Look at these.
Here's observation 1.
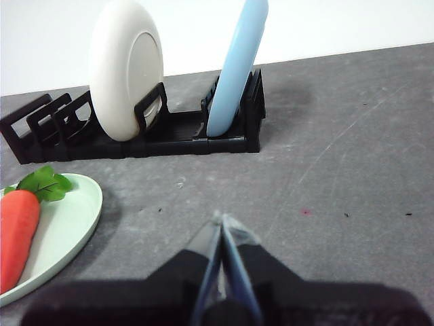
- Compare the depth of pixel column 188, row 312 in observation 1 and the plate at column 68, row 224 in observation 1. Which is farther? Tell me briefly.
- the plate at column 68, row 224 in observation 1
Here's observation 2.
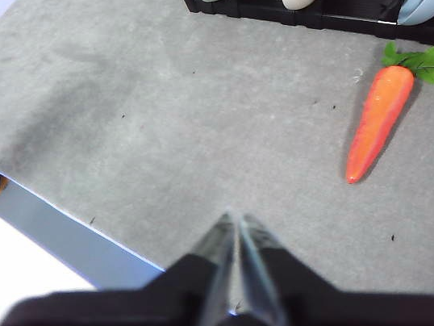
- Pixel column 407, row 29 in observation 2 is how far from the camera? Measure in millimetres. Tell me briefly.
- 422 millimetres, roughly.
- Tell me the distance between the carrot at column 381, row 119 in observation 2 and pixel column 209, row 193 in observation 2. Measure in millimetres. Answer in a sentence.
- They're about 207 millimetres apart.
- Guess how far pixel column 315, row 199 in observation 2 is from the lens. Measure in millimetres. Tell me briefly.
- 386 millimetres.
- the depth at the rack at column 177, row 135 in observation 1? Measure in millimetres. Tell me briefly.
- 475 millimetres.
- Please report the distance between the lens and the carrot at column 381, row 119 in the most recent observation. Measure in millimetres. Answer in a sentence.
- The camera is 372 millimetres from the carrot at column 381, row 119 in the most recent observation.
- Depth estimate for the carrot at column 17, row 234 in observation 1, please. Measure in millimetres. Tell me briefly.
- Looks like 306 millimetres.
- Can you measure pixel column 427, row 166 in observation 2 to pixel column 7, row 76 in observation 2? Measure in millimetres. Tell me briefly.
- Around 703 millimetres.
